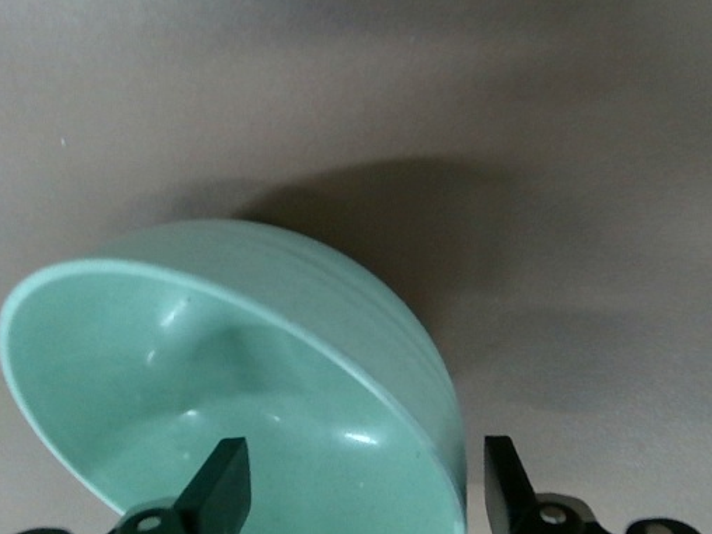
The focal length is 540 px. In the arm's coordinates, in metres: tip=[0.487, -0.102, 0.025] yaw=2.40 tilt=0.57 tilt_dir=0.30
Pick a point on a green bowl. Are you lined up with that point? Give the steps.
Green bowl: at (196, 334)
Going straight down, the gripper lands at: (388, 402)
Offset right in the image ≈ -0.069 m
Offset up in the image ≈ 0.015 m
Image right, in the arm's axes = (cos(yaw), sin(yaw)) = (cos(2.40), sin(2.40)) = (-0.737, 0.675)
Image up, in the arm's axes = (-sin(yaw), cos(yaw)) = (-0.675, -0.737)
Move = offset right · image right + offset up · image up = -0.069 · (-0.737, 0.675) + 0.015 · (-0.675, -0.737) = (0.041, -0.058) m
Target = tip + move = (0.487, -0.102) + (0.041, -0.058) = (0.528, -0.160) m
Distance to move = √(0.041² + (-0.058)²) = 0.071 m
Lined up (within 0.02 m)? 0.071 ≥ 0.02, so no
